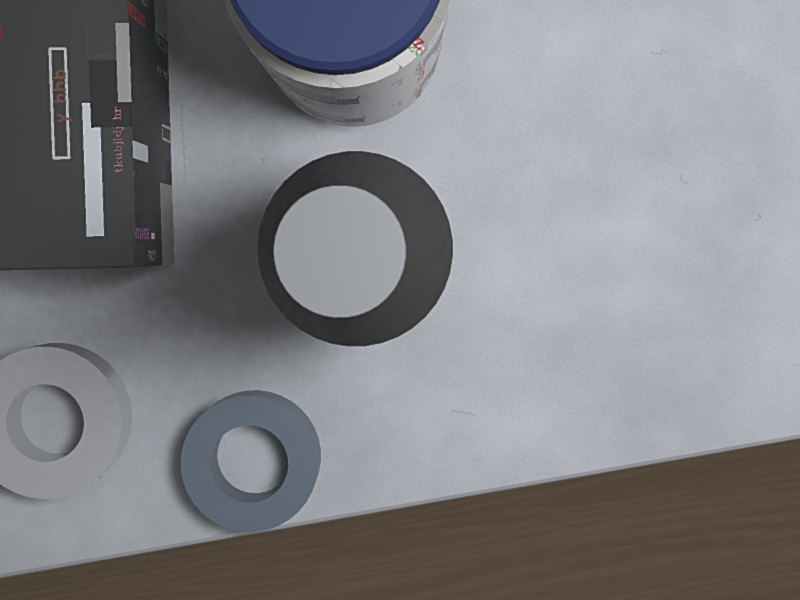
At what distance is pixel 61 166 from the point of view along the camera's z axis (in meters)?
0.43

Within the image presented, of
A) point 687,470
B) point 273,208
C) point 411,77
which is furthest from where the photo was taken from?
point 687,470

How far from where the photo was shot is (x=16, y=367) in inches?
19.07

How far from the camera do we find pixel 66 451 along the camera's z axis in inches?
19.89

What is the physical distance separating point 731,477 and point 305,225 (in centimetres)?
113.6

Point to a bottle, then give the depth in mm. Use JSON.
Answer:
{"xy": [355, 248], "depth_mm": 270}

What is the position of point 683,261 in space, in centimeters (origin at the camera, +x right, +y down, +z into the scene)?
(12.0, -1.6, 50.1)

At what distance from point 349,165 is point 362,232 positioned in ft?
0.27

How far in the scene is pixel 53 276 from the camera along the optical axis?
1.645 feet

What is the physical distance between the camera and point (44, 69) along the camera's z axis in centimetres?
42.4

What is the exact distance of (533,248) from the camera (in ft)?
1.64

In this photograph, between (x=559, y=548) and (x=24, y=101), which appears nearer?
(x=24, y=101)

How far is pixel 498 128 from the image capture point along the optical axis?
0.50 meters

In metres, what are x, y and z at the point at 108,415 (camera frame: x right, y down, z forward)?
(-0.119, 0.047, 0.485)

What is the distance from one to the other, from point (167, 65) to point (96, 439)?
0.16 m

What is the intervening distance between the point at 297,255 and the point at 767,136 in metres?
0.29

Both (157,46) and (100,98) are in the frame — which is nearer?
(100,98)

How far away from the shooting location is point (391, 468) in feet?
1.66
